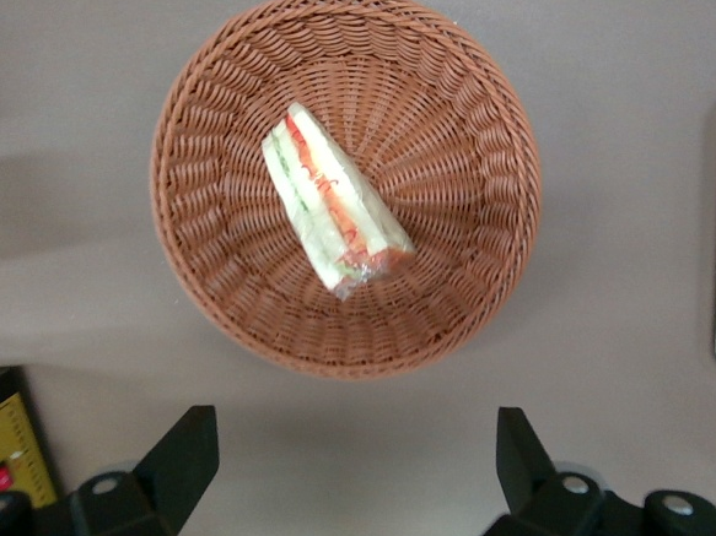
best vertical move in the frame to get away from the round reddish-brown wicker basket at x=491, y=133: down
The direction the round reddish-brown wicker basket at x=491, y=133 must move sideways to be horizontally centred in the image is left.
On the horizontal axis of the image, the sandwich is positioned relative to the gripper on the left.
